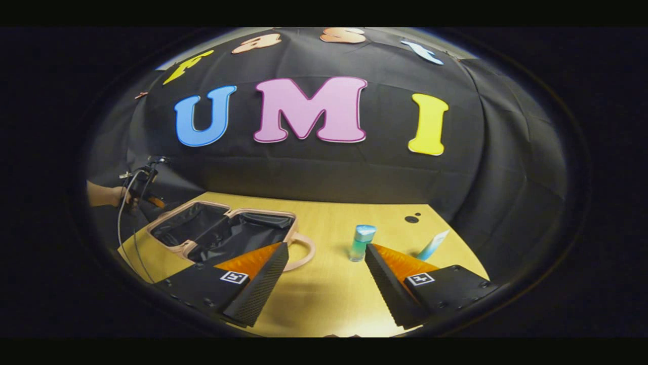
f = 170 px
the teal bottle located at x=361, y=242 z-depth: 306 mm
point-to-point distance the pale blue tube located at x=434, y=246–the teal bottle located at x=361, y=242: 175 mm
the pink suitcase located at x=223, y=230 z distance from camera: 374 mm
